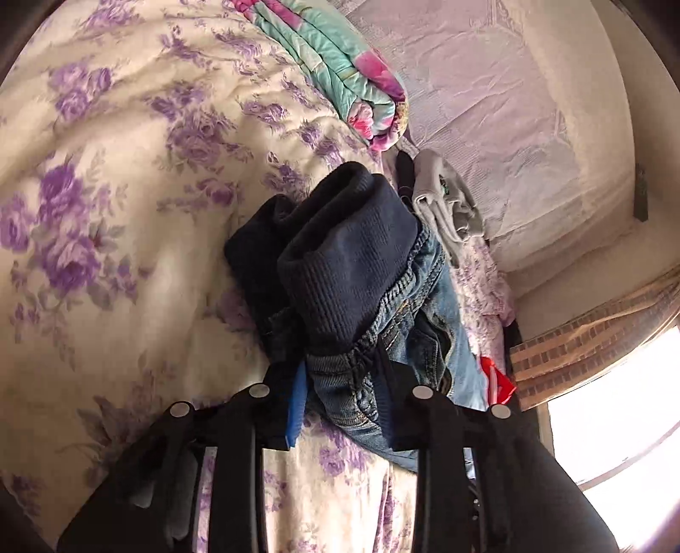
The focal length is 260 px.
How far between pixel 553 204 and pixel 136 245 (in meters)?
1.160

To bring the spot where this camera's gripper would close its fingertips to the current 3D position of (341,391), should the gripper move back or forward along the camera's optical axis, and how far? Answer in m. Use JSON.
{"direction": "back", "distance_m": 0.027}

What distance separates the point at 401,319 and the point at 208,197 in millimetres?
113

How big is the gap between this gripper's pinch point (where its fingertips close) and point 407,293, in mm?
46

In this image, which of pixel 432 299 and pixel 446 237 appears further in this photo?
pixel 446 237

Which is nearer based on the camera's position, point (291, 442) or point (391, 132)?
point (291, 442)

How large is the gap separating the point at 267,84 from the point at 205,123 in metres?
0.126

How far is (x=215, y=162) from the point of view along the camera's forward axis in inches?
4.69

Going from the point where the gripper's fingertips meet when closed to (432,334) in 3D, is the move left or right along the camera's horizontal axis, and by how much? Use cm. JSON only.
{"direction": "right", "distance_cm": 6.0}

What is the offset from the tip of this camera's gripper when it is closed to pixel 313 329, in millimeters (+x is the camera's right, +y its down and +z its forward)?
(-9, -16, -32)

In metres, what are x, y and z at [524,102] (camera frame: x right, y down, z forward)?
(0.611, -0.577, 0.540)

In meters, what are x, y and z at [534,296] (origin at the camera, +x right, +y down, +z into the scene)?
(0.980, 0.088, 1.030)

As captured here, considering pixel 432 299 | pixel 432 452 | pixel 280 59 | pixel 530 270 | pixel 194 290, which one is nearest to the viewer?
pixel 432 452

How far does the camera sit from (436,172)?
20.15 inches

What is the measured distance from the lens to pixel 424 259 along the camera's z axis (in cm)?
15.1

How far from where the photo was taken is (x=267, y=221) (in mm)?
113

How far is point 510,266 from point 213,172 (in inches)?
46.76

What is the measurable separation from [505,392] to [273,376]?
33.22 inches

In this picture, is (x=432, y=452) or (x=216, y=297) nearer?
(x=432, y=452)

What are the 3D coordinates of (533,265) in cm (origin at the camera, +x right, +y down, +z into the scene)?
(89.6, -6.3, 95.5)

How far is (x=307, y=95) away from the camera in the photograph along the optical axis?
0.271 metres

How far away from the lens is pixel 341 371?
0.332 feet

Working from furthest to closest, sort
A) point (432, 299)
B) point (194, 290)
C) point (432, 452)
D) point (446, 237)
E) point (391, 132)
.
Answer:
point (446, 237), point (391, 132), point (432, 299), point (194, 290), point (432, 452)

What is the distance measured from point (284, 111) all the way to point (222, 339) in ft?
0.700

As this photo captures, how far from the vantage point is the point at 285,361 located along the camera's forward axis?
9.5cm

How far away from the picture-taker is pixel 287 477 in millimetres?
82

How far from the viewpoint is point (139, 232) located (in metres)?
0.074
